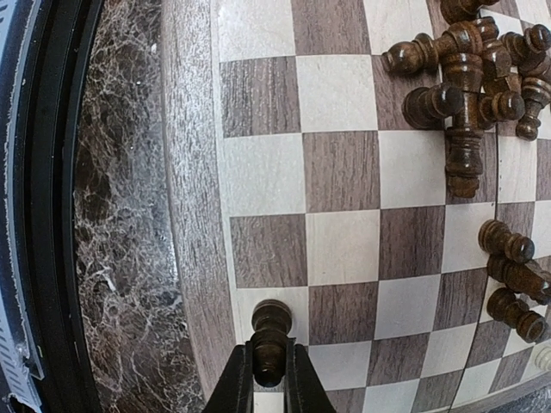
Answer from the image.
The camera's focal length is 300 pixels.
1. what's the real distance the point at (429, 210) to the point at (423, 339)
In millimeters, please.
63 millimeters.
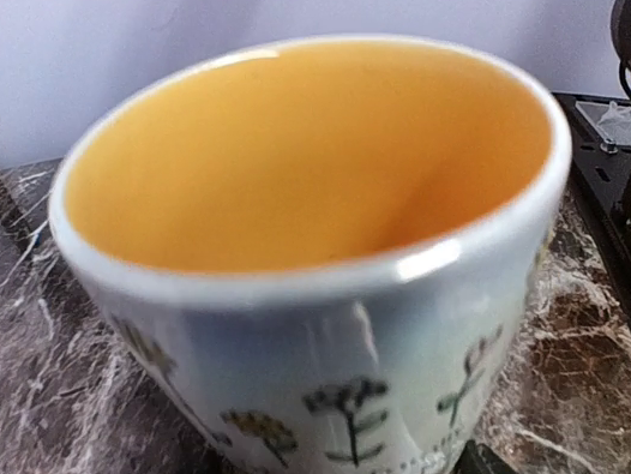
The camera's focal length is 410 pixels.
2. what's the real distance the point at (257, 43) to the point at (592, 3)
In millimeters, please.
319 millimeters.
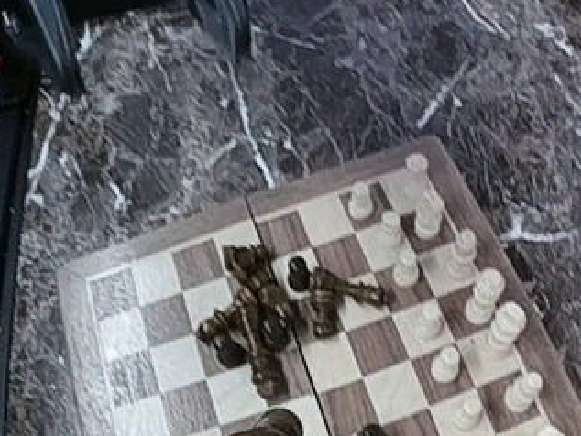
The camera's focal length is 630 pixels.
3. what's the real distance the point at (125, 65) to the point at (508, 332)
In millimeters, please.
404 millimeters.
